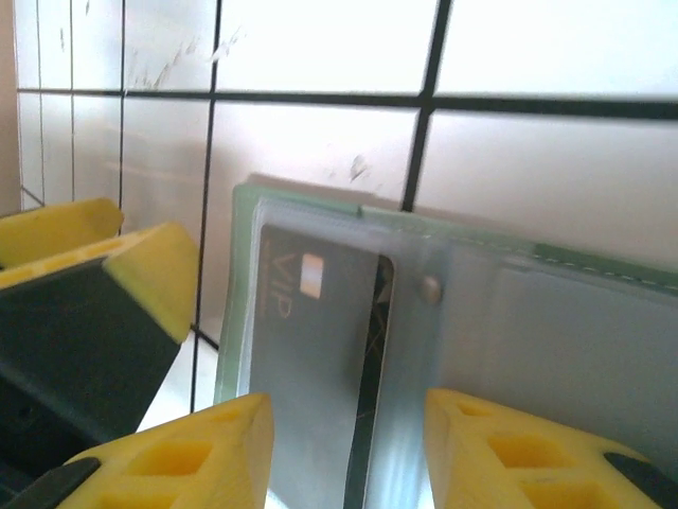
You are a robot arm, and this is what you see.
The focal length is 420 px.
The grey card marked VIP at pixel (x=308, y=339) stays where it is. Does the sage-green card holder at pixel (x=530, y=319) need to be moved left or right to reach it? left
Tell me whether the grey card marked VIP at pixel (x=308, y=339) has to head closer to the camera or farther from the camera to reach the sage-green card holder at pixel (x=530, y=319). closer
